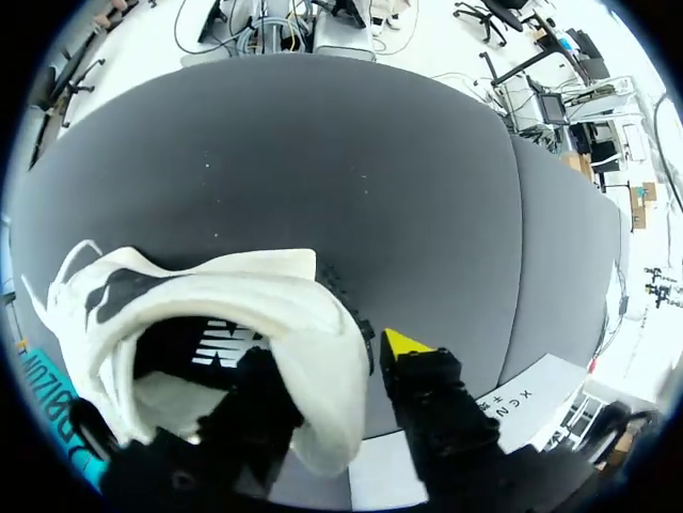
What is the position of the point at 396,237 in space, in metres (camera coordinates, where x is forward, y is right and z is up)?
(0.169, 0.038, 0.010)

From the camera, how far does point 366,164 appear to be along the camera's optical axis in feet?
0.527

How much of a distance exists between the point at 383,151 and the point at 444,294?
5.17 inches

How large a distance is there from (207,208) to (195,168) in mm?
35

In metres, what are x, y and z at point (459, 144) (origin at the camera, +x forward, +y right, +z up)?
(0.178, 0.107, 0.101)

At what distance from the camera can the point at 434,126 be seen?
171 millimetres

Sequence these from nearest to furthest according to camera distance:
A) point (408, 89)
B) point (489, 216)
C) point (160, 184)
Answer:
1. point (160, 184)
2. point (408, 89)
3. point (489, 216)

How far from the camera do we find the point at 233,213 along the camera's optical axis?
143mm

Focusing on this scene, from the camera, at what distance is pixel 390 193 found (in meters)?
0.166

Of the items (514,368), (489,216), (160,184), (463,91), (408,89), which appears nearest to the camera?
(160,184)

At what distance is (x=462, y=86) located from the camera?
3.325ft

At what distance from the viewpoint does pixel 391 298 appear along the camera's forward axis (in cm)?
17.2

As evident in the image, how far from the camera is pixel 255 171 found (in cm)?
14.4

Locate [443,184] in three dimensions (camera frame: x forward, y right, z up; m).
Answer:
(0.176, 0.083, 0.058)

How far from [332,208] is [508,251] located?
194mm

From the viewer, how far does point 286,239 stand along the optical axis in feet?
0.501

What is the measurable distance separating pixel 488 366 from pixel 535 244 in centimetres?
16.4

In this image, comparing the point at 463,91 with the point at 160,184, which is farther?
the point at 463,91

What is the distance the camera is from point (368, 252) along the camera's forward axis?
166 mm

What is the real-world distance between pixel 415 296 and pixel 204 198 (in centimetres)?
18.2

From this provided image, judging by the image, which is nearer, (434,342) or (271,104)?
(271,104)

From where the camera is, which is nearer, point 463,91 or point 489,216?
point 489,216

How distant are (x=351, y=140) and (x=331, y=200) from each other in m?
0.050
